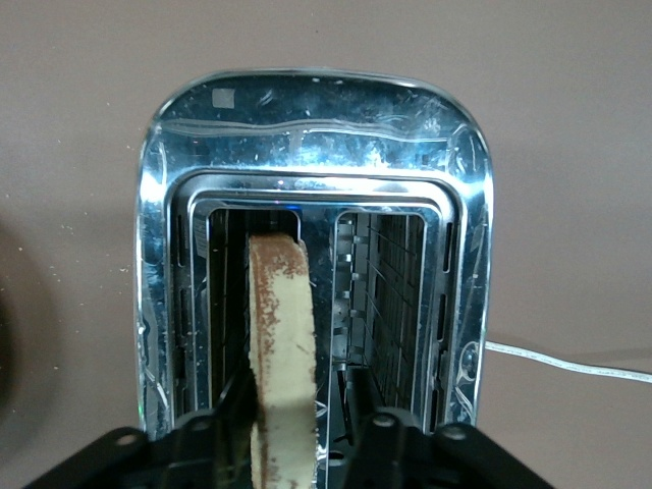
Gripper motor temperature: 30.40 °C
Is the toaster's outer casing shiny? Yes, the toaster has a shiny metal casing.
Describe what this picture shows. A black gripper is at a slice of bread over the left slot of a shiny two-slot toaster, which sits on a plain brownish surface with a pale cord to the right.
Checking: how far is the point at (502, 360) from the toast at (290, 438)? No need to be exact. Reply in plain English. It's about 30 cm.
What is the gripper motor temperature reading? 30.40 °C
